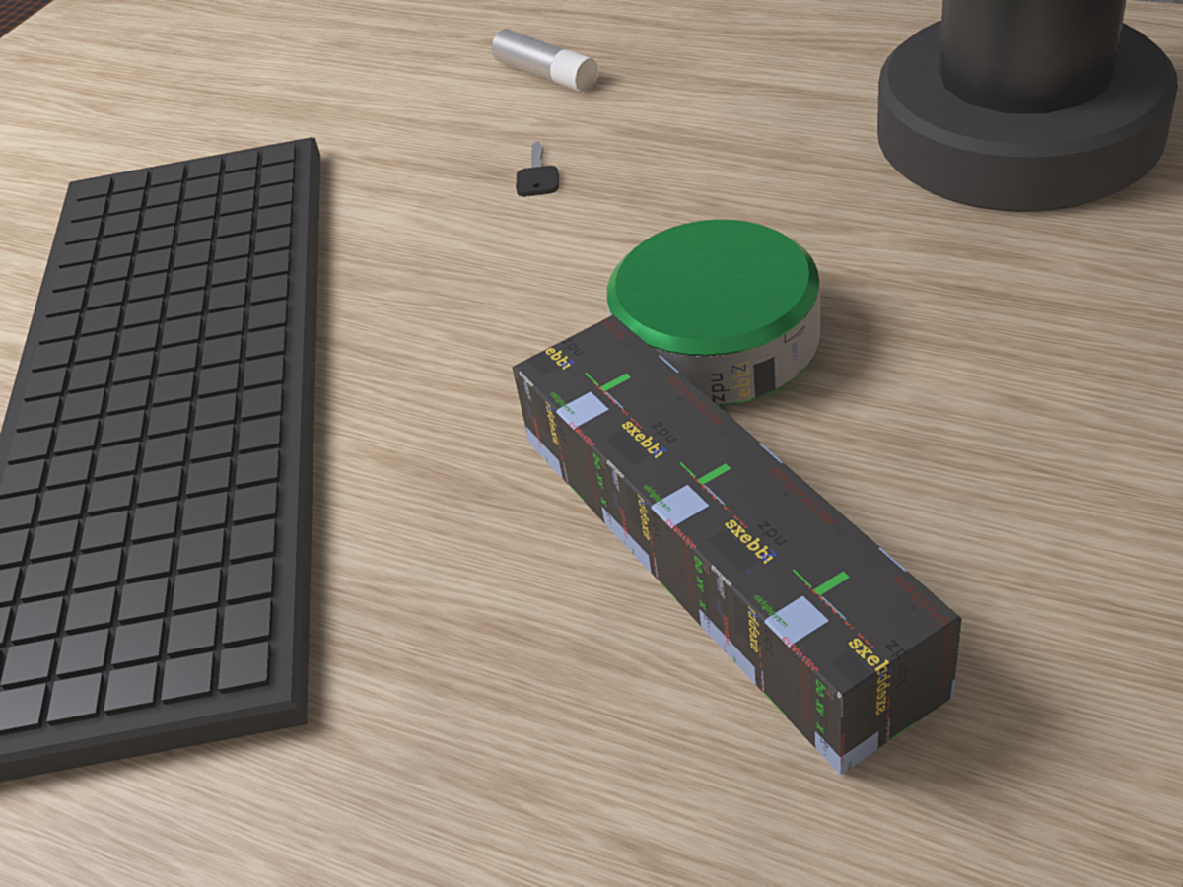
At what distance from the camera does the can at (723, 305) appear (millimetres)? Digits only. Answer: 513
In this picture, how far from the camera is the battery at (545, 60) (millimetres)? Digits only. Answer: 709
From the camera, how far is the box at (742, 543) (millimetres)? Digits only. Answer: 418
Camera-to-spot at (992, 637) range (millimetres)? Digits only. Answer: 431
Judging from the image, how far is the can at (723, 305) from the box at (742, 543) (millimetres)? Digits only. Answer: 128
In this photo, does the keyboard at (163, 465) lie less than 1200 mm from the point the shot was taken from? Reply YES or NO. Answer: YES.
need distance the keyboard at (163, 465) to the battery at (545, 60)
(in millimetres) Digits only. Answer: 321
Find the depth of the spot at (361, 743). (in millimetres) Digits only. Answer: 433
